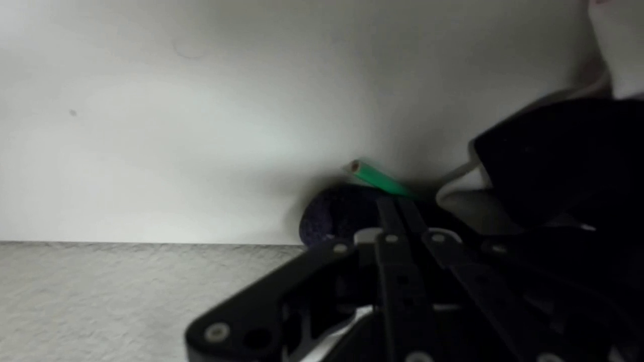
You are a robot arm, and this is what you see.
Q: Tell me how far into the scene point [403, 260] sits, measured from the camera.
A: 11.3 cm
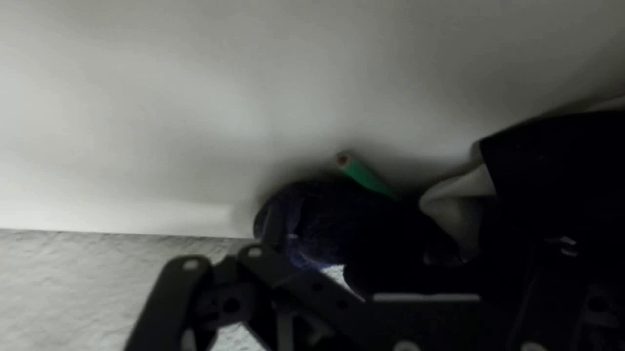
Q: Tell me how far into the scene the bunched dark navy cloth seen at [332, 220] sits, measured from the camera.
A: 16.5 cm
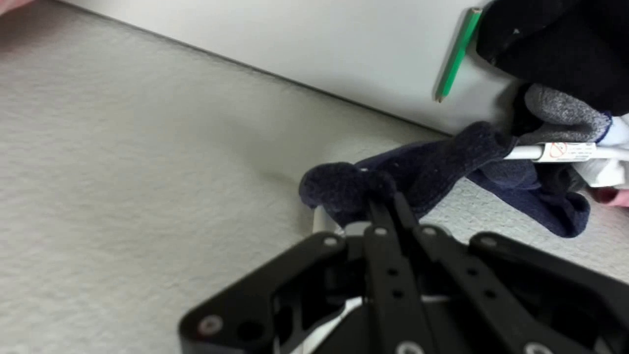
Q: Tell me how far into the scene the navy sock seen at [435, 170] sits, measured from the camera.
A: 17.5 cm
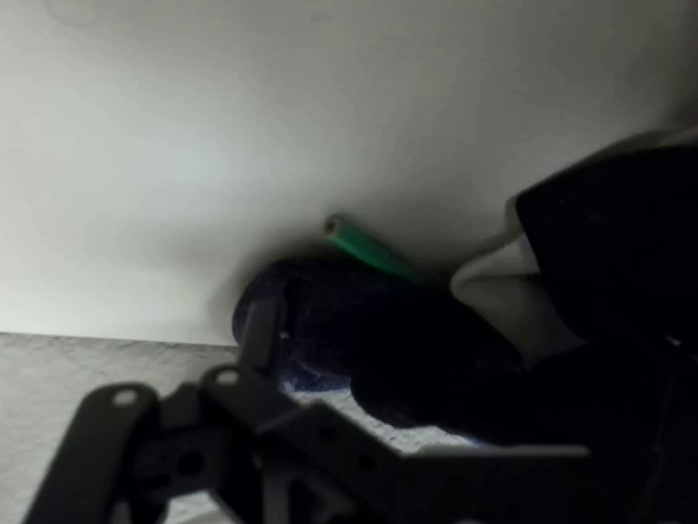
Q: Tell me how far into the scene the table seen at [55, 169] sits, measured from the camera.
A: 16.0 cm
